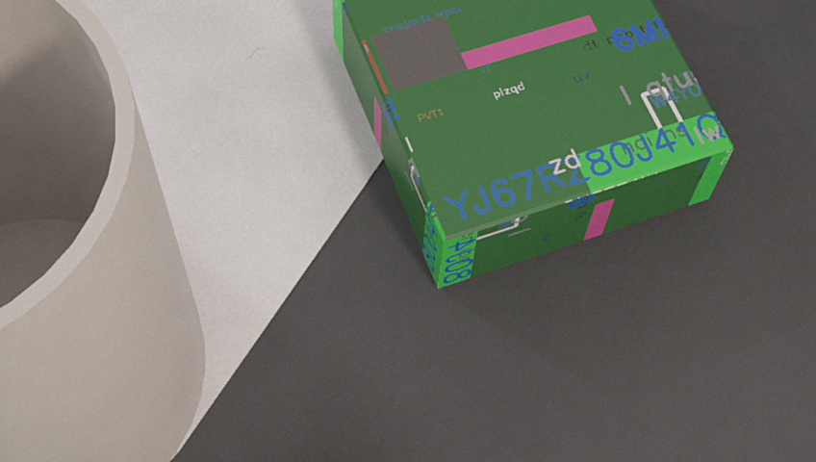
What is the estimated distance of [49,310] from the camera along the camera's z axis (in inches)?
7.86

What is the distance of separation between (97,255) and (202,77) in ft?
0.461

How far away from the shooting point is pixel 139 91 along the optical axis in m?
0.334

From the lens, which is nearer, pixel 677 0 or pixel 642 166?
pixel 642 166

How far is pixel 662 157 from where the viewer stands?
0.299 m

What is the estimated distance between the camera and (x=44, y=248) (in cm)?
30.9

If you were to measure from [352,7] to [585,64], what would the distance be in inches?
2.29

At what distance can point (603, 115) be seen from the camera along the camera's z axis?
304 millimetres

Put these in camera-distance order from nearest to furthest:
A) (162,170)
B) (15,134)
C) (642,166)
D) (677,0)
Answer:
1. (15,134)
2. (642,166)
3. (162,170)
4. (677,0)

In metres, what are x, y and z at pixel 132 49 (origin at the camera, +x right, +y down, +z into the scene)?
(-0.072, -0.048, 0.340)

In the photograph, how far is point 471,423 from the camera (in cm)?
29.7

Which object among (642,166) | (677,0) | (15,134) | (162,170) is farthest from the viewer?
(677,0)

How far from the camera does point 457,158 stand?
29.7 centimetres

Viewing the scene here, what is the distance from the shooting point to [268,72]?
338 millimetres

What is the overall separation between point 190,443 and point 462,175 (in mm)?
87

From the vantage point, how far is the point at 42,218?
1.025 feet

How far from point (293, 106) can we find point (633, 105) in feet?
0.287

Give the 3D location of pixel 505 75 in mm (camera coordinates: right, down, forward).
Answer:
(23, -37, 308)

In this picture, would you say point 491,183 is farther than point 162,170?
No

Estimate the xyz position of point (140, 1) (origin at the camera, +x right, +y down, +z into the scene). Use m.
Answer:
(-0.072, -0.062, 0.347)

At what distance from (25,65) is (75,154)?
0.106 ft

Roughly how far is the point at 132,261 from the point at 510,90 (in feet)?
0.389
